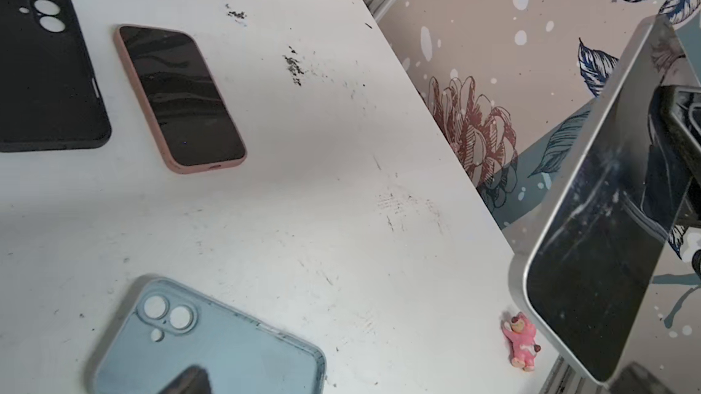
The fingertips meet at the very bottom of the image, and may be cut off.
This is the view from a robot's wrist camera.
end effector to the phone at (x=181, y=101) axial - 29.8 cm
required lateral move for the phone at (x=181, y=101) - left
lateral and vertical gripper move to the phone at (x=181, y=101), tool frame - left 20.5 cm, then down 4.7 cm
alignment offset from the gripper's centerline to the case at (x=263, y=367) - left 10.7 cm, then down 18.8 cm
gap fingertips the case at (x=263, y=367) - 26.2 cm
